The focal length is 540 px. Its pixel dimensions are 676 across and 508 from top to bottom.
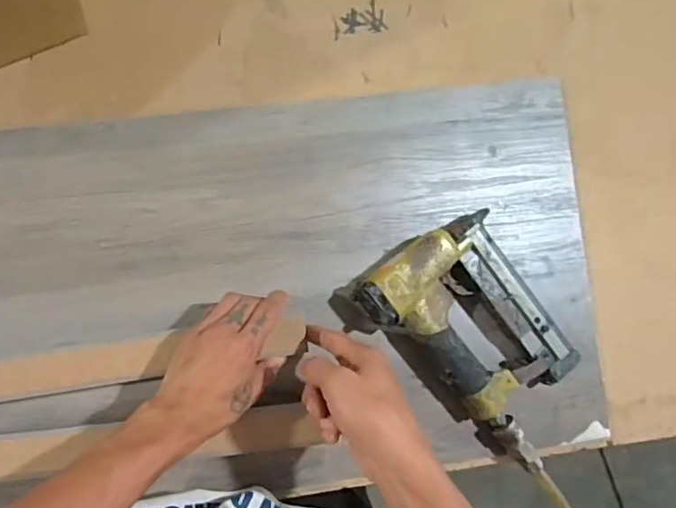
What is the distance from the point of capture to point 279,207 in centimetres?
52.8

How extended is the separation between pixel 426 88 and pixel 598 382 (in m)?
0.348

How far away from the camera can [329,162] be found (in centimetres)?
54.5

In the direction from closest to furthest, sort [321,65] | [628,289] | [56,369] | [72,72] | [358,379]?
[358,379] < [56,369] < [72,72] < [321,65] < [628,289]

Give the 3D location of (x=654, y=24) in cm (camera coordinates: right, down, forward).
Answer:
(33.1, -24.5, 68.6)

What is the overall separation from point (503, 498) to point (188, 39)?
137.2cm

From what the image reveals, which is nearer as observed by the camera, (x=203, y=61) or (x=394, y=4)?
(x=203, y=61)

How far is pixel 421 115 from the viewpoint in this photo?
1.905ft

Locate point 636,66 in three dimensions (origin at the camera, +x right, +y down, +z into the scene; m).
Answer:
(0.307, -0.196, 0.667)

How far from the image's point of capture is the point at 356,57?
575 millimetres

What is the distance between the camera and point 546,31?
643 mm

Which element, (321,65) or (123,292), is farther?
(321,65)

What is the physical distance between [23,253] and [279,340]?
0.249 metres

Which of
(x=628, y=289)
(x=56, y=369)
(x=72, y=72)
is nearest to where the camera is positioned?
(x=56, y=369)

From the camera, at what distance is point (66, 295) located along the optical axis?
0.462m

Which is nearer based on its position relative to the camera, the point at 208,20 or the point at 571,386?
the point at 208,20

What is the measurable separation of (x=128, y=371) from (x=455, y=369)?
0.996ft

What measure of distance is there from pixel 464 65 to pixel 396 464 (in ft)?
1.359

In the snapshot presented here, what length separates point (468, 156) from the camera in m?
0.592

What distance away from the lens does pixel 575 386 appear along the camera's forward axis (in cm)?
59.7

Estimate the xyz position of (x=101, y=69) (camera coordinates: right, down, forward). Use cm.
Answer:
(-23.0, -17.8, 50.1)

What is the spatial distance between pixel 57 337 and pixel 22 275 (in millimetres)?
65

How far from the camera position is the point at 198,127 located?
20.49 inches
